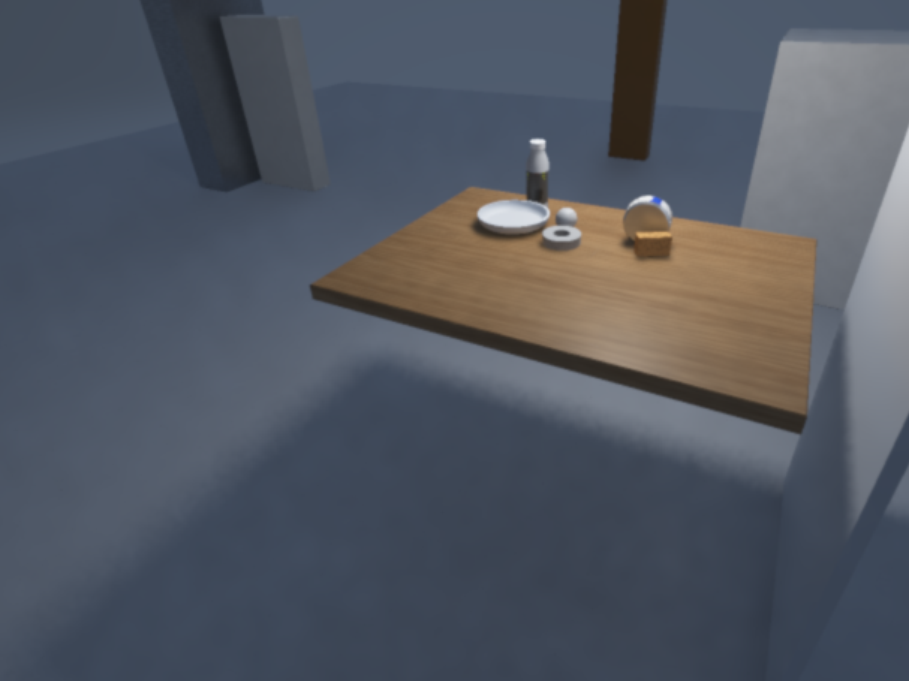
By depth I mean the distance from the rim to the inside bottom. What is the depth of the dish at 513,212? 0.7in.
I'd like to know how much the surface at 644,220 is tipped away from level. 90°.
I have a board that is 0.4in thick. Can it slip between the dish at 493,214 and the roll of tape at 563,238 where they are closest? Yes.
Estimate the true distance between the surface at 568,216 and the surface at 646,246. 6.7in.
